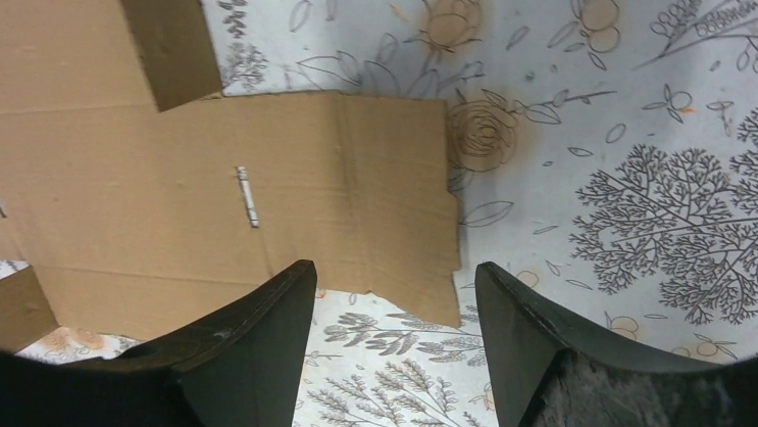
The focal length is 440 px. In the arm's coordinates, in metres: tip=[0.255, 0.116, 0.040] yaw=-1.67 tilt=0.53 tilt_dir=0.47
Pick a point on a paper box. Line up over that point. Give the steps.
Paper box: pixel (102, 189)
Going straight down, the gripper lands at: (422, 224)
Error right in the picture ≈ -0.172 m
Error up in the picture ≈ -0.002 m
Picture right, in the arm's axes = (cos(yaw), sin(yaw)) = (cos(-1.67), sin(-1.67)) = (-0.099, -0.995)
Picture up, in the arm's axes = (-sin(yaw), cos(yaw)) = (0.995, -0.099)
Move = error right * picture right + error up * picture up = -0.172 * (-0.099, -0.995) + (-0.002) * (0.995, -0.099) = (0.015, 0.171) m
Target = tip + move = (0.255, 0.116) + (0.015, 0.171) = (0.270, 0.287) m
Length of the move = sqrt(0.015^2 + 0.171^2) = 0.172 m
Already lined up (within 0.02 m)? 0.172 >= 0.02, so no
